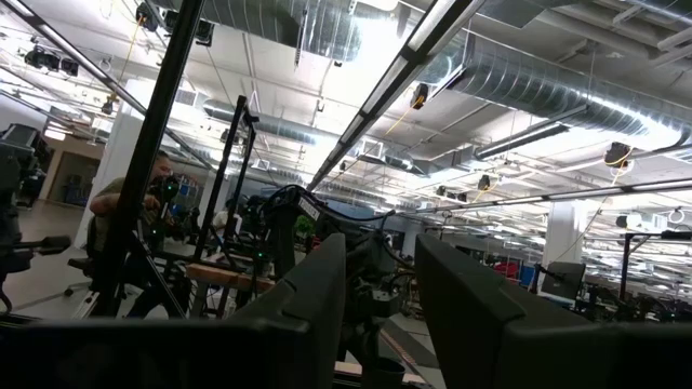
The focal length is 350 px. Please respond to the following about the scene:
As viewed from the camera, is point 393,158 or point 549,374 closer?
point 549,374

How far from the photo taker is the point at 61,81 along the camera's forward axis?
4911 millimetres

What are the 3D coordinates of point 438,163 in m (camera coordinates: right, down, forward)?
(1.457, -0.447, 5.399)

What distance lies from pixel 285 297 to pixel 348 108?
438.8cm

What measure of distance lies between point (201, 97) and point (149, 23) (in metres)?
1.54

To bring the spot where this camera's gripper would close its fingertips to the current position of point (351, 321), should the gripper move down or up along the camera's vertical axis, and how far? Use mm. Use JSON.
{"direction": "down", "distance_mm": 209}

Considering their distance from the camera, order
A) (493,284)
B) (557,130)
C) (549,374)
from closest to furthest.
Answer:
1. (549,374)
2. (493,284)
3. (557,130)

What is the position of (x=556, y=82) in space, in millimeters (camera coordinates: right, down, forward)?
(1602, -831, 2608)

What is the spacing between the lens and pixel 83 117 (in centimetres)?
512.3

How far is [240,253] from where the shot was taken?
2.33 m

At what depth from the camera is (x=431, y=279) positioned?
8.8cm

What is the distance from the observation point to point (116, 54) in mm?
4204

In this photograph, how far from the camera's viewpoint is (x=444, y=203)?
19.496 feet

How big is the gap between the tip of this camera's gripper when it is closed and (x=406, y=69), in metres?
2.40

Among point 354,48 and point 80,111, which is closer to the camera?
point 354,48

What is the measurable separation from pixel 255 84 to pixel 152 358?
4593 mm

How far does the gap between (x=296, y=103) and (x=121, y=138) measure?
8.227 ft

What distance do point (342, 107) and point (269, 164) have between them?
5.860 ft

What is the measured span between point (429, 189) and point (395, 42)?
376.6cm

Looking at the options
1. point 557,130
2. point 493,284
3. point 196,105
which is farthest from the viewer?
point 196,105

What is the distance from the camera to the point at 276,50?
3480 millimetres

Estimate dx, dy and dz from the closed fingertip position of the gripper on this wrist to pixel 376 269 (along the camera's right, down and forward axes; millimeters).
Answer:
(45, 112, 483)

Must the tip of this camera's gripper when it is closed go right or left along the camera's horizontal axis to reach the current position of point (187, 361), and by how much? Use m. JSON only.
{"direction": "left", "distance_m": 0.026}

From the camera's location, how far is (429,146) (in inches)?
203.83

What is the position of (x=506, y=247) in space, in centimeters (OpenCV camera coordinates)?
(270.6, 92.6, 578.4)

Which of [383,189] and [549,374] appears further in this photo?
[383,189]

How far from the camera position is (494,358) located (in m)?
0.06
